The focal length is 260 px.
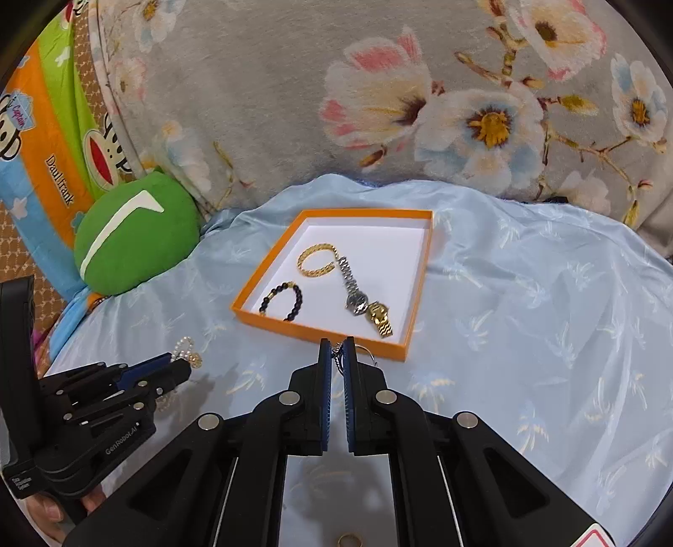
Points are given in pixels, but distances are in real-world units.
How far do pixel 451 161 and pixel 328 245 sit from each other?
236mm

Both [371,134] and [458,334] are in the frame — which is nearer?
[458,334]

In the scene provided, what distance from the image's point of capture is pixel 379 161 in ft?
1.278

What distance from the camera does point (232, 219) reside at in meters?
0.531

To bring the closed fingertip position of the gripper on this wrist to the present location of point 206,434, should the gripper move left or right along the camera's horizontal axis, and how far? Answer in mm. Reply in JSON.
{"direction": "left", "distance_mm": 39}

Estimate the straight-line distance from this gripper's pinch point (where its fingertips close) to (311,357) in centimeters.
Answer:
13.4

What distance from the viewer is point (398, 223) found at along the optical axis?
36.1 cm

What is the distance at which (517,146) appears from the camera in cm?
28.5

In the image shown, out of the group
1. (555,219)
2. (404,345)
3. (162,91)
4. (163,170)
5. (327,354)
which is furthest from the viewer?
(163,170)

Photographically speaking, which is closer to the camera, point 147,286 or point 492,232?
point 492,232

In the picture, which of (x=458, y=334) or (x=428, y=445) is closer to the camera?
(x=428, y=445)

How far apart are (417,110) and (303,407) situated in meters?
0.387

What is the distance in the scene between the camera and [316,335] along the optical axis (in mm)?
253

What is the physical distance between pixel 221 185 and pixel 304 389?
54.2 cm

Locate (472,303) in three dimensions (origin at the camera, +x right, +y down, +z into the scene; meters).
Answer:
(0.148, 0.023, 0.260)

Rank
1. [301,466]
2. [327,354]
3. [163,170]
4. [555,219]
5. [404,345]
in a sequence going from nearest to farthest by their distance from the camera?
[327,354] → [301,466] → [404,345] → [555,219] → [163,170]

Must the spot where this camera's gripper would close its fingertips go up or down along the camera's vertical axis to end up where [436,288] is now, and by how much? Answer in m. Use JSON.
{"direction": "up", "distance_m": 0.030}

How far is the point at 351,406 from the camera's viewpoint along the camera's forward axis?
7.8cm

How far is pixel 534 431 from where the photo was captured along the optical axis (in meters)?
0.141

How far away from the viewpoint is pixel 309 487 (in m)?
0.152

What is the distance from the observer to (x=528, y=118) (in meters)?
0.241

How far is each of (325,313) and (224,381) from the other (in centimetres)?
13.6

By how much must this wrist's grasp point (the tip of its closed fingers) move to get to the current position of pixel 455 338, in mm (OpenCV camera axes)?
(115, 18, 106)

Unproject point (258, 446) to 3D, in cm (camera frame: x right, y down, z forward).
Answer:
(-2.1, 4.3, 5.7)

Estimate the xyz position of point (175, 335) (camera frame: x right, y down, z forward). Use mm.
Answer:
(-227, 74, 305)

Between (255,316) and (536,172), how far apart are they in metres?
0.471

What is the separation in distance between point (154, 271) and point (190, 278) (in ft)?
0.494
